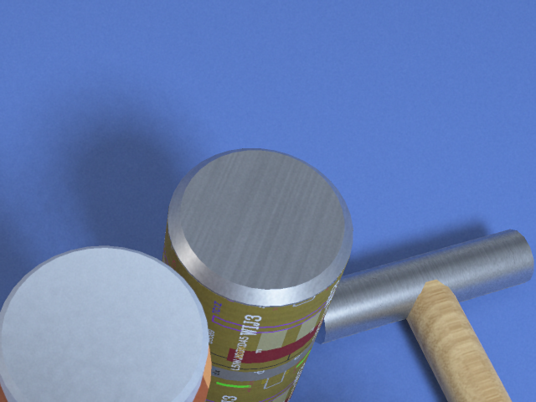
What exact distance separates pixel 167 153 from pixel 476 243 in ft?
0.522

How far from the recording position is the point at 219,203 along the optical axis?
0.359 metres

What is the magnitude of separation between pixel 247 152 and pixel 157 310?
0.094m

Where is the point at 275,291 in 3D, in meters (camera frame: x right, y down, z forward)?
(0.002, 0.030, 0.343)

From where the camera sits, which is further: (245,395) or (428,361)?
(428,361)

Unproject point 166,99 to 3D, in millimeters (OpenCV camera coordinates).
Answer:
(-53, -53, 539)

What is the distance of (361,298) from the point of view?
0.458 metres

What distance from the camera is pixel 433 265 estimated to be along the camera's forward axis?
0.473m

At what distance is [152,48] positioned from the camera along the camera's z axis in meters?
0.557

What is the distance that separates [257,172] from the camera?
1.211 feet

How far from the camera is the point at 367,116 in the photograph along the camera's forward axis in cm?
55.3

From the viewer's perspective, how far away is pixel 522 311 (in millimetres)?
498

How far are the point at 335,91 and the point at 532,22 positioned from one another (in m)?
0.141

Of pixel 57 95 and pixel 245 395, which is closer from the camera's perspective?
pixel 245 395

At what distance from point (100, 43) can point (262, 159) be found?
0.700 feet

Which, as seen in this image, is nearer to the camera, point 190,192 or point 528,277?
point 190,192

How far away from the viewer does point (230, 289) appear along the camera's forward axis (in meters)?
0.343
